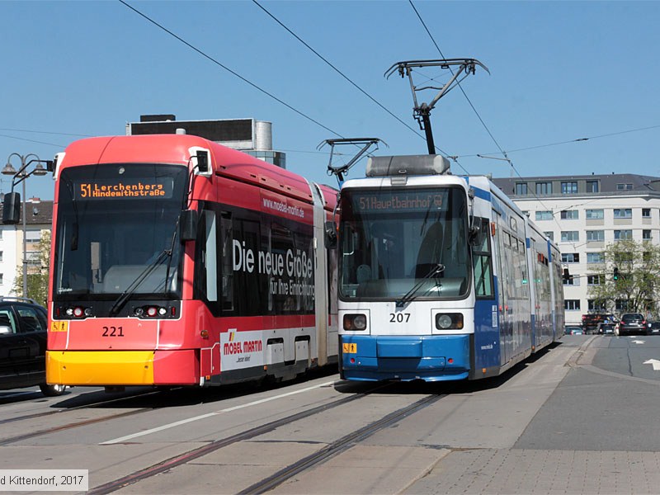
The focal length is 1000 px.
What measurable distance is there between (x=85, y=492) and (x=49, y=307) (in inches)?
257

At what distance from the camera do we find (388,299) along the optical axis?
14.8 metres

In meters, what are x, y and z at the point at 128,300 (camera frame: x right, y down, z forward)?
(-2.62, 0.69, 13.03)

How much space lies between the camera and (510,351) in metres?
17.7

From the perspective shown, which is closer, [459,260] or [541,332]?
[459,260]

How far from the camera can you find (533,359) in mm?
25932

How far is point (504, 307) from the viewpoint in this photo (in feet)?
55.6

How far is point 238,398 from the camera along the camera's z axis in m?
14.9

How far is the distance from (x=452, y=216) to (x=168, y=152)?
428cm

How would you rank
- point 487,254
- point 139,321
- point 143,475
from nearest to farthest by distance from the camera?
point 143,475 → point 139,321 → point 487,254

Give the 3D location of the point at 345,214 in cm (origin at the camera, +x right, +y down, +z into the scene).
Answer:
(23, -49, 1524)

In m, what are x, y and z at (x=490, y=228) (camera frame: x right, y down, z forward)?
(2.54, -0.31, 15.93)

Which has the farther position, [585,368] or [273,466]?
[585,368]

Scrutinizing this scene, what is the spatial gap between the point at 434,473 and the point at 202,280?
6052 millimetres

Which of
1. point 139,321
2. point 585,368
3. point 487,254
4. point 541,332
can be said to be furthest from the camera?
point 541,332

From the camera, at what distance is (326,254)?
63.2 ft

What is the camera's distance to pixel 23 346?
640 inches

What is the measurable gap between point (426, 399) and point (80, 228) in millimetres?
5388

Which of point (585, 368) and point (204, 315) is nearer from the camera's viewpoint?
point (204, 315)

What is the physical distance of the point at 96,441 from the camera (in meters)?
10.00

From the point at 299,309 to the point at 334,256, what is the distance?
117 inches

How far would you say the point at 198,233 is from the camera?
13265 millimetres

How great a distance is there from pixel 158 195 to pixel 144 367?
2248 millimetres
